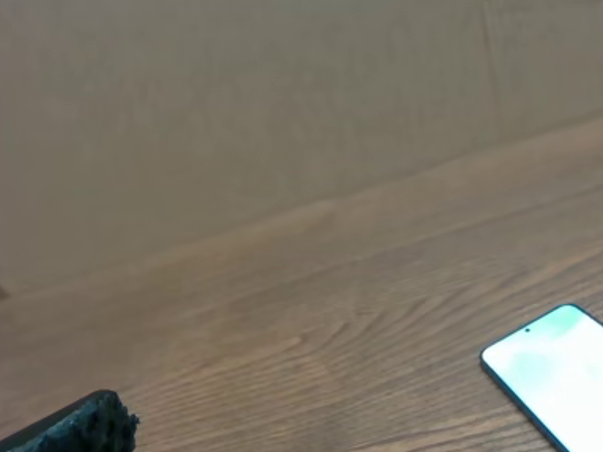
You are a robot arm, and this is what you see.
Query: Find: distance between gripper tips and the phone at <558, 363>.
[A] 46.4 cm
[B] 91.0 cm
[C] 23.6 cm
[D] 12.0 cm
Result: C
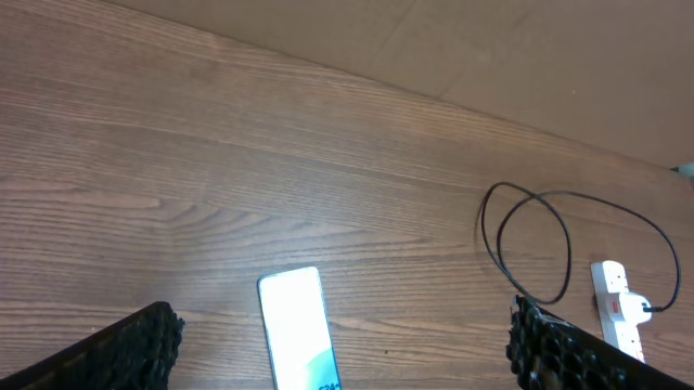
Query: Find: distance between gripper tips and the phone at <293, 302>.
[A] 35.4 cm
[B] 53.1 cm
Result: A
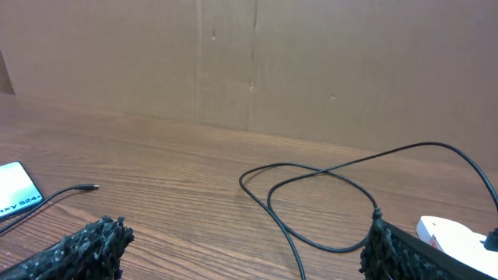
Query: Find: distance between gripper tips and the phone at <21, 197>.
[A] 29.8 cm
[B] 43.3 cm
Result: B
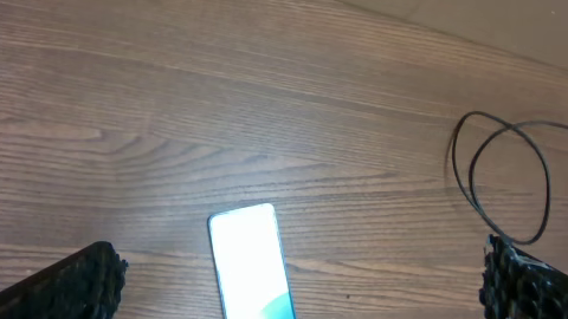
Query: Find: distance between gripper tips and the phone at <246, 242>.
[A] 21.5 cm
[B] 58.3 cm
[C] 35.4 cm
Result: C
